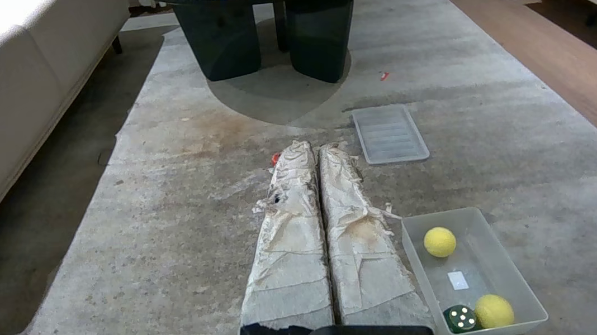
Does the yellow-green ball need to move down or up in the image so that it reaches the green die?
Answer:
Down.
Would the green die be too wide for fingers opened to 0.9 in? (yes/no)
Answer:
Yes.
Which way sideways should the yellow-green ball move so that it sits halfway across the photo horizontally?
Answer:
Left.
